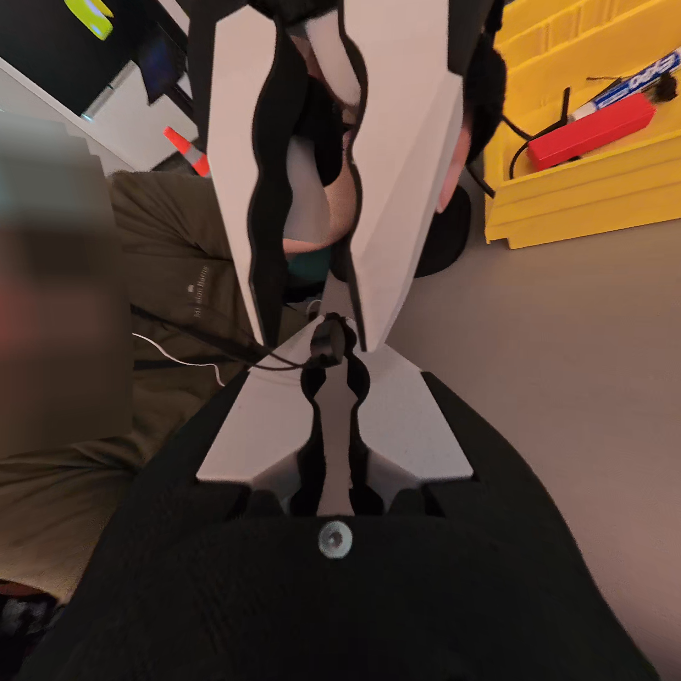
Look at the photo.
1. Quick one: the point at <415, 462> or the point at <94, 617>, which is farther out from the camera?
point at <415, 462>
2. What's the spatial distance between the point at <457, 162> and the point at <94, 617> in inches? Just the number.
5.3
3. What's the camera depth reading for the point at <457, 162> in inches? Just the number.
3.6
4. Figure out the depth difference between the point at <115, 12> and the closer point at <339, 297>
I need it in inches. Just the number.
28.6
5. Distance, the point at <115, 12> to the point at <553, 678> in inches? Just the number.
76.3
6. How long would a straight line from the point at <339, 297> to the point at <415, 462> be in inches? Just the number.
13.4
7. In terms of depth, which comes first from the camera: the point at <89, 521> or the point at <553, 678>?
point at <553, 678>
